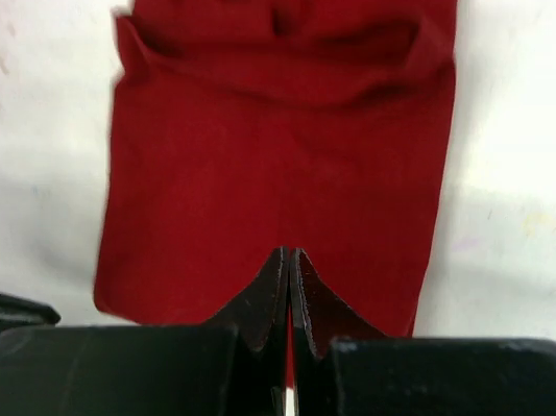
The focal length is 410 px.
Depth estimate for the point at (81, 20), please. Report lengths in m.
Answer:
0.345 m
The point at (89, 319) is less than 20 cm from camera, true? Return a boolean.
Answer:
false
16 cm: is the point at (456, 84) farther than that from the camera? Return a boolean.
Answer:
true
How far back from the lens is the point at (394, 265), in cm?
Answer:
22.3 cm
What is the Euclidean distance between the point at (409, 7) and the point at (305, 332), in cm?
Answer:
20.4 cm
